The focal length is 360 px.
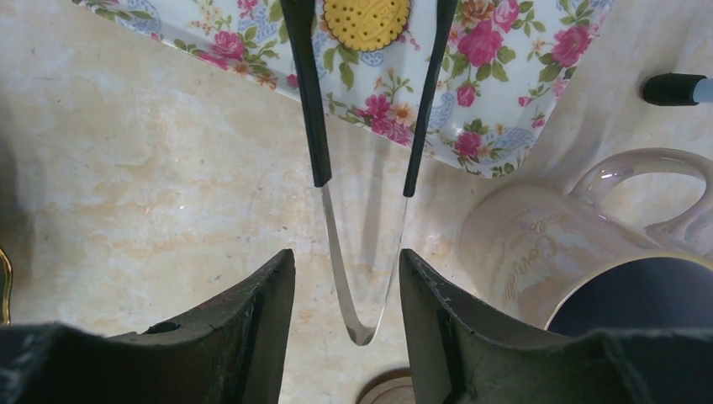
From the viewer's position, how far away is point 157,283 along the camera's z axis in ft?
0.877

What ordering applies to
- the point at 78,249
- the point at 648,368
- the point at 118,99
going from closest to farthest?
the point at 648,368 < the point at 118,99 < the point at 78,249

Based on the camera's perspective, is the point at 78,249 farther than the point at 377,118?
Yes

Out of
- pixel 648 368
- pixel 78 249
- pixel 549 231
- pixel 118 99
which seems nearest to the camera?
pixel 648 368

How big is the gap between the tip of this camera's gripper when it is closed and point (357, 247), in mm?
113

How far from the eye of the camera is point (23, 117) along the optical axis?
23.1cm

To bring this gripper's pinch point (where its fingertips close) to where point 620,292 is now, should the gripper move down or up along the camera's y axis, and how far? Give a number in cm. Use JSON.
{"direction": "down", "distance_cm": 2.8}

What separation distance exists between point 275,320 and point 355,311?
0.588ft

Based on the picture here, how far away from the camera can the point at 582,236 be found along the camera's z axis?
0.544ft

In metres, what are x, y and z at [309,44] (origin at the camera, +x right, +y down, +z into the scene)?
(-0.028, -0.096, 0.217)

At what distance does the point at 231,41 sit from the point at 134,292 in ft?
0.637

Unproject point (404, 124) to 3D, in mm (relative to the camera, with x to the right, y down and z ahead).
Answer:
(31, -51, 234)

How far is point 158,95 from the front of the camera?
0.749ft

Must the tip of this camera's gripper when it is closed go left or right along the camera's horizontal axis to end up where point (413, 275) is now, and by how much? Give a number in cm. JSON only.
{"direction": "right", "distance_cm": 2.1}

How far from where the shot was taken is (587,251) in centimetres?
15.5

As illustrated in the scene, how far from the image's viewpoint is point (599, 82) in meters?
0.231

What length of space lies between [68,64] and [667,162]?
0.346 metres

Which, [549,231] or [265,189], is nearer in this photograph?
[549,231]

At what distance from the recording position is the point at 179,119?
23.3cm

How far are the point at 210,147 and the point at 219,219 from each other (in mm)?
50

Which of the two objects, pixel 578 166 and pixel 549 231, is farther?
pixel 578 166

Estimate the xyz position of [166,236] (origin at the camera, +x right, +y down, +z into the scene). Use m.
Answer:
(-0.135, 0.022, 0.256)

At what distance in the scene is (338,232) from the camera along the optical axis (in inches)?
10.15

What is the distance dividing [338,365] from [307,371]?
2.6cm

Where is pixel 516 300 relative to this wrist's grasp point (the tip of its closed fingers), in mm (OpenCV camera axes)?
(79, 25, 22)

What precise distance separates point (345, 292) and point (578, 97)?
0.207 m

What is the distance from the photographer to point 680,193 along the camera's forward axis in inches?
9.98
